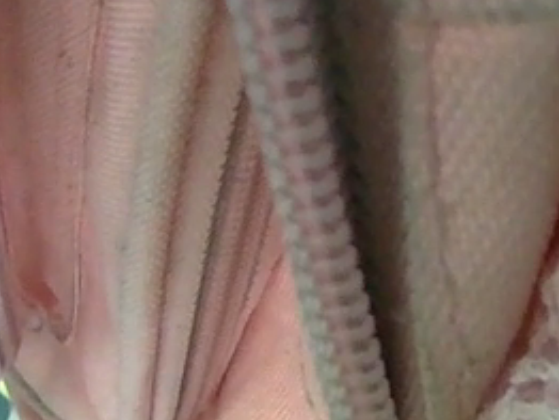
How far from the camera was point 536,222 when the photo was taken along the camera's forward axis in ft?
0.192

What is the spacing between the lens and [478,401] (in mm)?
64

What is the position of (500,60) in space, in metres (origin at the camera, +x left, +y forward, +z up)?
(-0.015, 0.054, 0.010)

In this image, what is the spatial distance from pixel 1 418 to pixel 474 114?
0.261 m

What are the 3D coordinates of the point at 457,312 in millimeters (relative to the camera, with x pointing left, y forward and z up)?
(-13, 61, -8)

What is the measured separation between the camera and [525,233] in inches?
2.31

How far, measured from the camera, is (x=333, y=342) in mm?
61

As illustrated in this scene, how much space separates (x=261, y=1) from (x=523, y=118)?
19 mm

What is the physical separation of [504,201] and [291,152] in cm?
1.5

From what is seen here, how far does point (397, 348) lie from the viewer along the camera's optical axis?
6.3 centimetres

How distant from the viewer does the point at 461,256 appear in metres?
0.059

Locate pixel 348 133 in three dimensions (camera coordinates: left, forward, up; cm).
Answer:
(-0.5, 6.0, 0.5)

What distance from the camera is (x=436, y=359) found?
2.46 inches

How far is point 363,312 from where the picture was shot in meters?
0.061

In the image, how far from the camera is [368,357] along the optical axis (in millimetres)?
62
